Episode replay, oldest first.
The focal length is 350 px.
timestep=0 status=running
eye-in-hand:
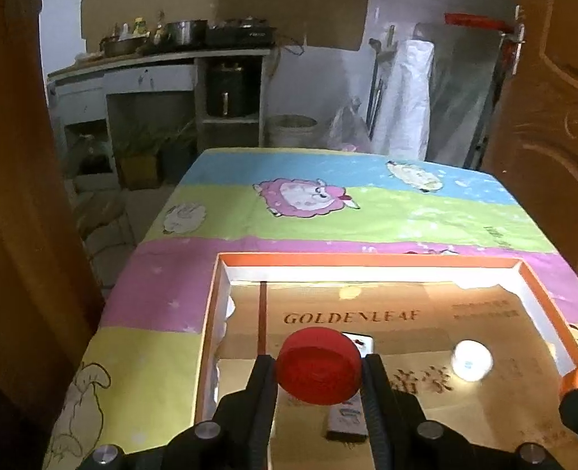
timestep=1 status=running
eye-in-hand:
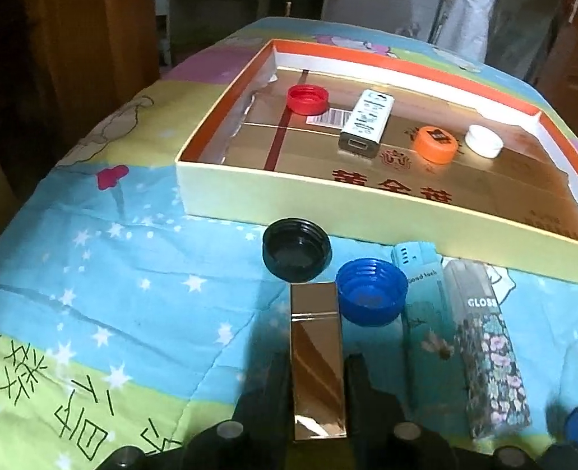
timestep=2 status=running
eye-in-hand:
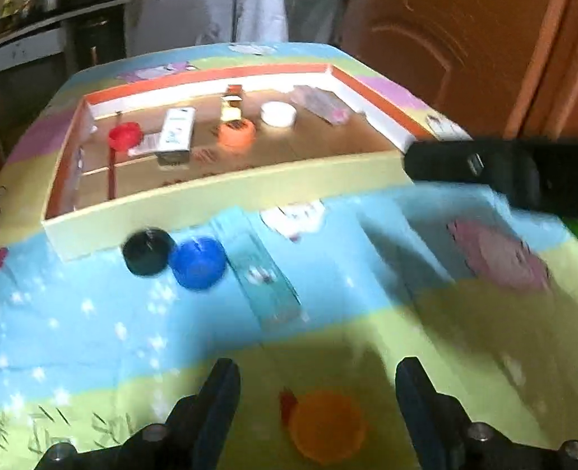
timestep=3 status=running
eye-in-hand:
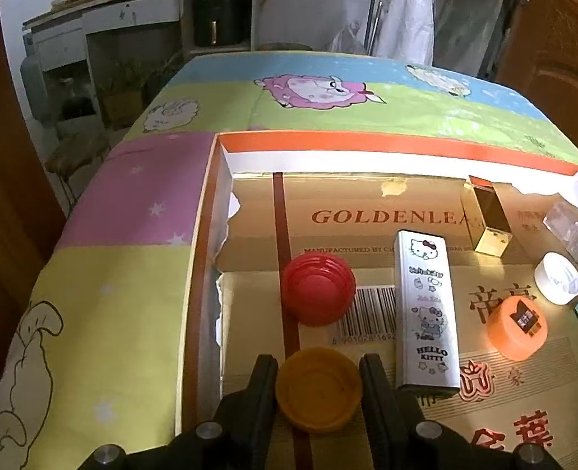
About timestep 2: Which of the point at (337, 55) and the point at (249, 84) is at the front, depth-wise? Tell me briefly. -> The point at (249, 84) is closest.
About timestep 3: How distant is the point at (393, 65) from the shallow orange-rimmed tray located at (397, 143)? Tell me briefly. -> Around 30.8 cm, point to point.
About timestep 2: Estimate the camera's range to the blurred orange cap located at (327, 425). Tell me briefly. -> Roughly 12.0 cm.
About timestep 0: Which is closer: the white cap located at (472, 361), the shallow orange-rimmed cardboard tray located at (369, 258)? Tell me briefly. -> The closer one is the white cap.
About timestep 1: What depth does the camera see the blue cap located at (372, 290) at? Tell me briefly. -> I'd say 14.1 cm.
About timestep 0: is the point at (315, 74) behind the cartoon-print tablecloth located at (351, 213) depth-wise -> Yep
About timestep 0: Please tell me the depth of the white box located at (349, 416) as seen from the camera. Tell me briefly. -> Roughly 18.2 cm.
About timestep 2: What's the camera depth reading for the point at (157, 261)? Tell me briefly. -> It's about 18.0 cm away.
